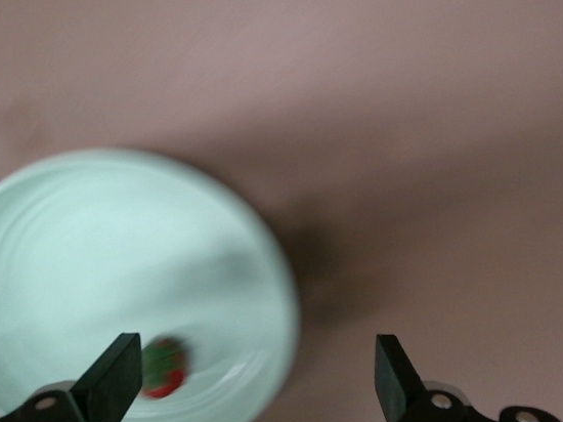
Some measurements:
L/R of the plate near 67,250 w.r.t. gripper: left
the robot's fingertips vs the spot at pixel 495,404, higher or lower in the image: higher
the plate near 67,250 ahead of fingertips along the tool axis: 72 mm
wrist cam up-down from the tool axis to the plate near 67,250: up 22 mm
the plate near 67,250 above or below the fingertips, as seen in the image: above
